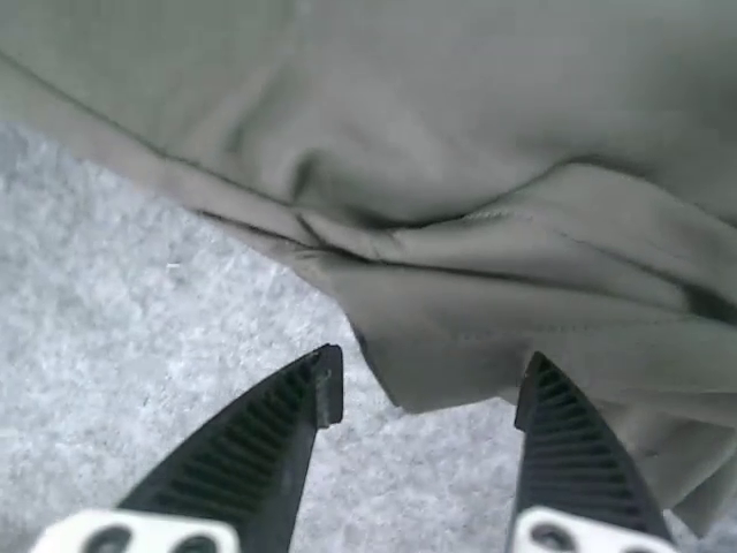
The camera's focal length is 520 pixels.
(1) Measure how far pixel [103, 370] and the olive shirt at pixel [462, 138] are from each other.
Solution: About 13.1 centimetres
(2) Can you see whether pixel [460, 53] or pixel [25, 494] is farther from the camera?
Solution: Pixel [25, 494]
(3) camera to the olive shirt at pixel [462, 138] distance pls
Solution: About 13.9 centimetres
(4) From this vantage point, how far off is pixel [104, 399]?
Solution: About 16.9 centimetres
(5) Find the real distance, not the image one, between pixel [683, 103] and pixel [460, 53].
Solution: About 6.1 centimetres
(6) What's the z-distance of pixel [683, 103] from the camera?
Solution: About 13.8 centimetres
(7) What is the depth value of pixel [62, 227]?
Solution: About 14.7 centimetres
